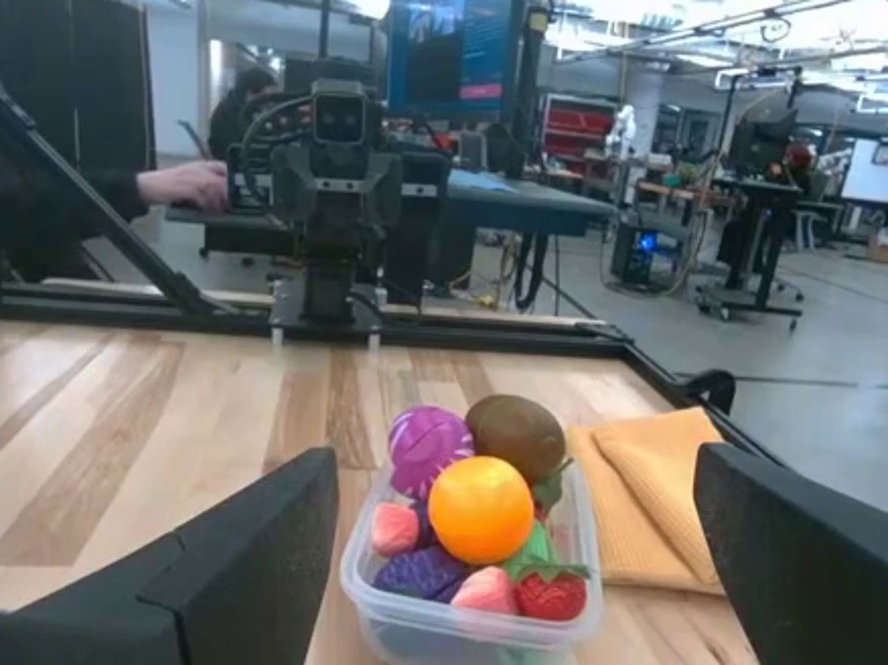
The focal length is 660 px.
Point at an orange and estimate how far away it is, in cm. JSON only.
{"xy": [479, 501], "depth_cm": 32.0}
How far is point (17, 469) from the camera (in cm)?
43.1
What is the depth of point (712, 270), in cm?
508.4
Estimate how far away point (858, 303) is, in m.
5.373
